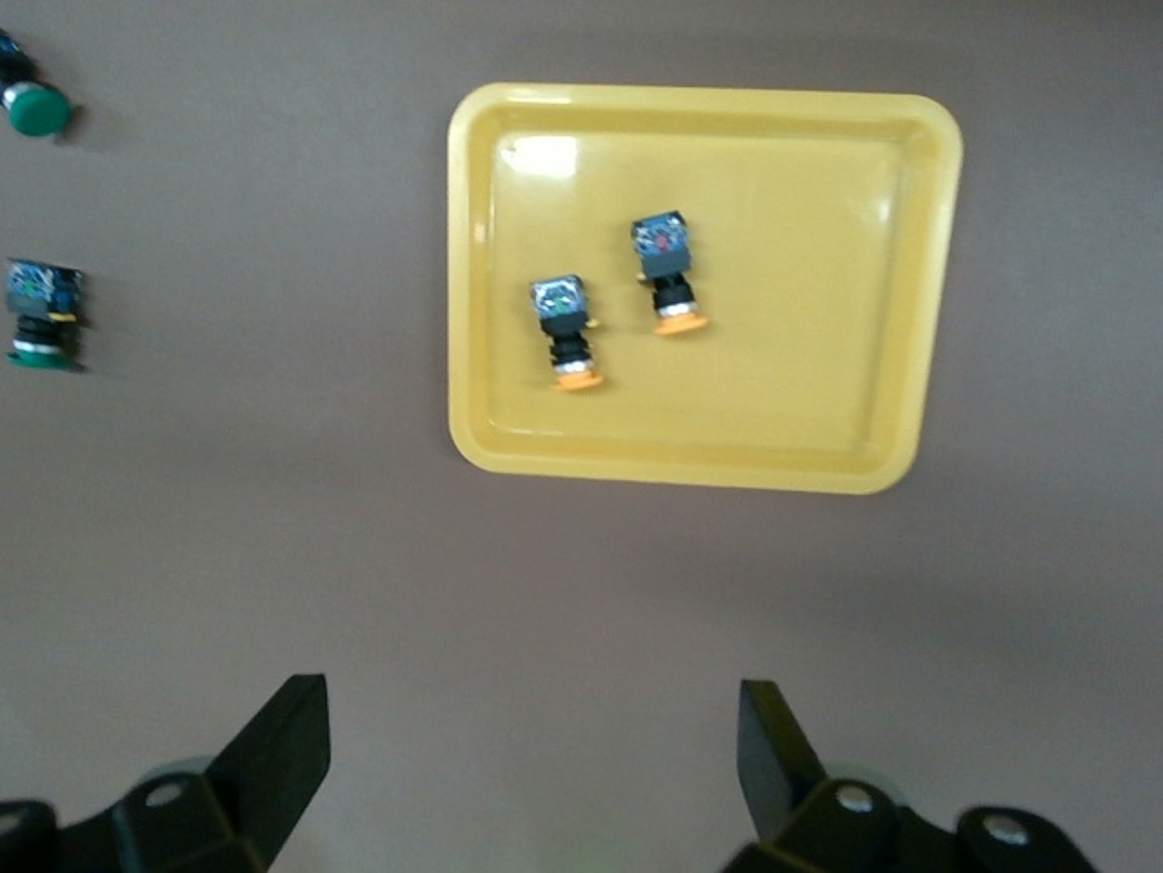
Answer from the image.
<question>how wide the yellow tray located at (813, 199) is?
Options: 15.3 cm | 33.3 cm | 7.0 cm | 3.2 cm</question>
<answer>33.3 cm</answer>
